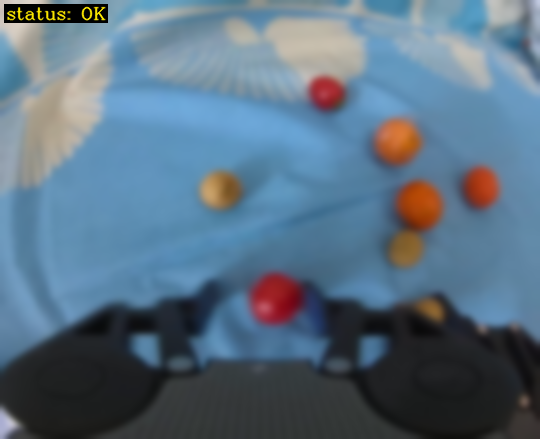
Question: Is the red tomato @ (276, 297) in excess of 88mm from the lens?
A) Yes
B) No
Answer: A) Yes

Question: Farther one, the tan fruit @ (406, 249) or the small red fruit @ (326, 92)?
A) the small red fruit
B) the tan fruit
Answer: A) the small red fruit

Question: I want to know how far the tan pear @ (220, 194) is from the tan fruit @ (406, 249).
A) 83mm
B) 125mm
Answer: B) 125mm

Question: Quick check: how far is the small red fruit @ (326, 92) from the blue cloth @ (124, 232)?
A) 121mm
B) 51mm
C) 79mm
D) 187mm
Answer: D) 187mm

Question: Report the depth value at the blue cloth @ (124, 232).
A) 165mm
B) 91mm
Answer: A) 165mm

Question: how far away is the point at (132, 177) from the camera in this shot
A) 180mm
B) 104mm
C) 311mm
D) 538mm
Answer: A) 180mm

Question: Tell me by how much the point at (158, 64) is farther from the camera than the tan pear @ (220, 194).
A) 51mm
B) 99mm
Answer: A) 51mm

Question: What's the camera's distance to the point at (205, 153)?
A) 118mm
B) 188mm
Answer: B) 188mm

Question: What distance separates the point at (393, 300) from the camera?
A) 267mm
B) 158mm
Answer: B) 158mm

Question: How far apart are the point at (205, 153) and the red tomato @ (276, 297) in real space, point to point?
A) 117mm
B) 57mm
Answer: A) 117mm

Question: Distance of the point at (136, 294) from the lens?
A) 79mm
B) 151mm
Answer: B) 151mm

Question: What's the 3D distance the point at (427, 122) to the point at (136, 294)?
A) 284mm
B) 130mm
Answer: A) 284mm

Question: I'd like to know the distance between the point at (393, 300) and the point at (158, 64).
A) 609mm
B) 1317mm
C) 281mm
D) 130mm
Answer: C) 281mm

